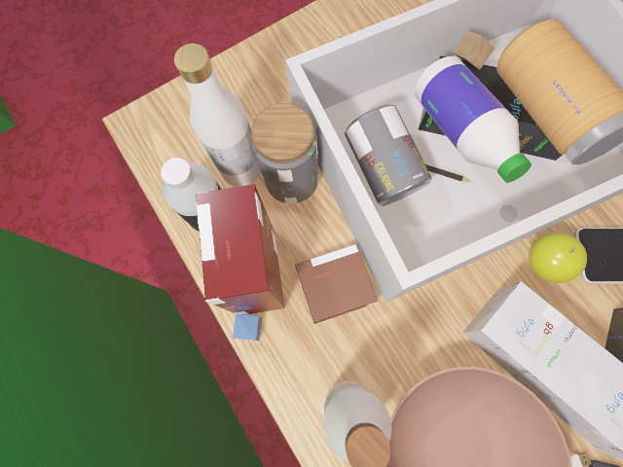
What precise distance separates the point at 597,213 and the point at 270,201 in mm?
439

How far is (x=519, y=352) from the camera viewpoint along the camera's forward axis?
45.3 centimetres

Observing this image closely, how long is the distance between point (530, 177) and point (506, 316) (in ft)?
0.717

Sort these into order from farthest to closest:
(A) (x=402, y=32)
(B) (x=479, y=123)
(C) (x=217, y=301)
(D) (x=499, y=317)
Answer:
(A) (x=402, y=32) → (D) (x=499, y=317) → (B) (x=479, y=123) → (C) (x=217, y=301)

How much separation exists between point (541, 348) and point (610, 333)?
133mm

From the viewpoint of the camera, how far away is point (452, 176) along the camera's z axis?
0.572 meters

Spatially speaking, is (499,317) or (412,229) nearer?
(499,317)

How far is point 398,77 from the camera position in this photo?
0.620 m

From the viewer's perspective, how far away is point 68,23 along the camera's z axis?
5.871ft

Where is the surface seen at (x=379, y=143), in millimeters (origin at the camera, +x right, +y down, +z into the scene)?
(81, -108, 506)

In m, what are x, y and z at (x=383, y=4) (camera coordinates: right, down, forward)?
(0.113, -0.361, 0.663)

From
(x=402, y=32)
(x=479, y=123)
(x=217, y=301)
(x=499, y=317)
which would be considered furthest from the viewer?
(x=402, y=32)

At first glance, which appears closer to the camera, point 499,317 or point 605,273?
point 499,317

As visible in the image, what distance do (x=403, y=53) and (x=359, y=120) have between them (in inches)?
5.38

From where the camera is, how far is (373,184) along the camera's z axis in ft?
1.722

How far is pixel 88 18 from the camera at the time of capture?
179.3 cm

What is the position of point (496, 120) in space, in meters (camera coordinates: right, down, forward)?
(0.188, -0.115, 0.427)

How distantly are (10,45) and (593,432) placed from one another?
2282 millimetres

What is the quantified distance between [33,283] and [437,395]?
0.659m

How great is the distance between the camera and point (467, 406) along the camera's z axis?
19.55 inches

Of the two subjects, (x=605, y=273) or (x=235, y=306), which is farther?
(x=605, y=273)

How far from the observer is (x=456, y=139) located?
45.8cm

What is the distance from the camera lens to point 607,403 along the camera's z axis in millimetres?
437
